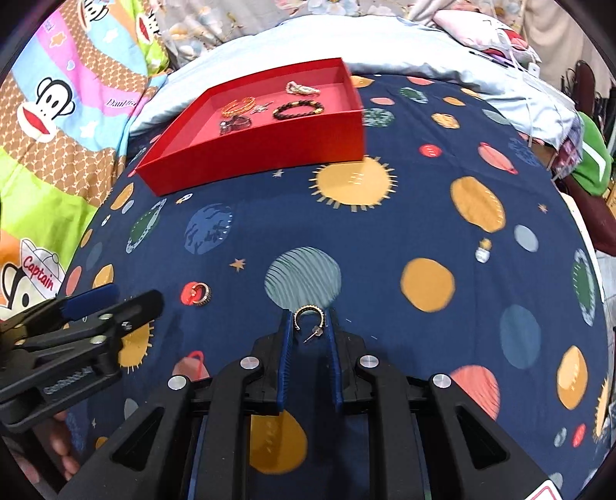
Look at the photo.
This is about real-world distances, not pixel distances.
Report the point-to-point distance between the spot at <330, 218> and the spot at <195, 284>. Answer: Just about 11.5 centimetres.
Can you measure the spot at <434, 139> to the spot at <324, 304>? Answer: Just about 20.5 centimetres.
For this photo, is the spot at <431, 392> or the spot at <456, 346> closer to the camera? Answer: It looks like the spot at <431, 392> is nearer.
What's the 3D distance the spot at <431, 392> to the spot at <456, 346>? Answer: Close to 7.0 centimetres.
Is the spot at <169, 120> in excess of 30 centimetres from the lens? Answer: yes
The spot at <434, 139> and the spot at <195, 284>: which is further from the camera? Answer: The spot at <434, 139> is more distant.
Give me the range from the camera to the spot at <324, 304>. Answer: Maybe 14.2 centimetres.
